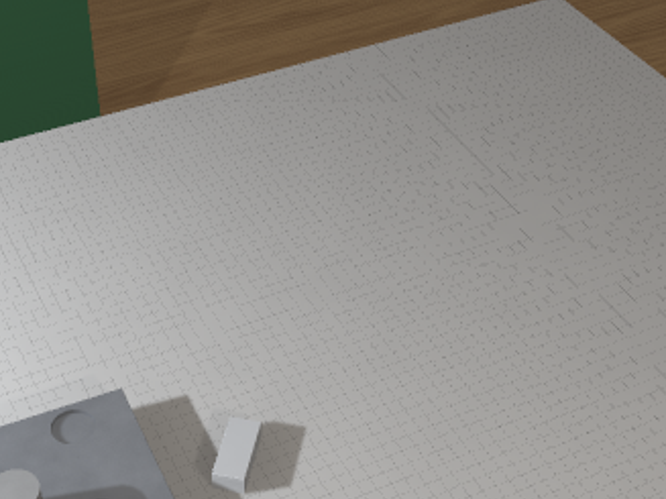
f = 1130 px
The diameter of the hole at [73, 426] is 34 mm.
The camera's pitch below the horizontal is 41 deg.
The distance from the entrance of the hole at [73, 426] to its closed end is 4 mm.
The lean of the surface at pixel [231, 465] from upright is 89 deg.
